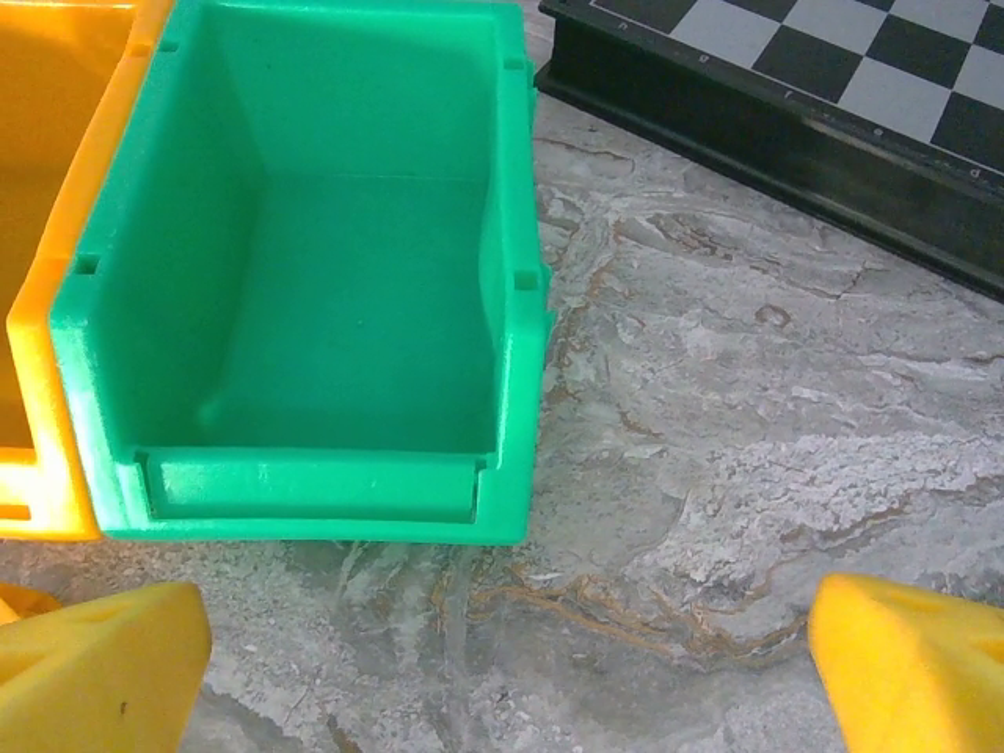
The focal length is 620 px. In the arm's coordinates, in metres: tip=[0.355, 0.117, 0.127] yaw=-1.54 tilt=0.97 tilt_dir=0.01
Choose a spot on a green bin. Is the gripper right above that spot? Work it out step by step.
Green bin: at (298, 479)
Where the gripper would land: (500, 671)
Error right in the picture ≈ -0.056 m
Error up in the picture ≈ 0.046 m
Picture right, in the arm's axes = (cos(yaw), sin(yaw)) = (cos(-1.54), sin(-1.54)) = (0.031, -1.000)
Picture up, in the arm's axes = (-sin(yaw), cos(yaw)) = (1.000, 0.031)
Move = error right × picture right + error up × picture up = -0.056 × (0.031, -1.000) + 0.046 × (1.000, 0.031) = (0.044, 0.057) m
Target = tip + move = (0.355, 0.117) + (0.044, 0.057) = (0.399, 0.174) m
Distance to move = √(0.044² + 0.057²) = 0.072 m
Lined up (within 0.02 m)? 0.072 ≥ 0.02, so no
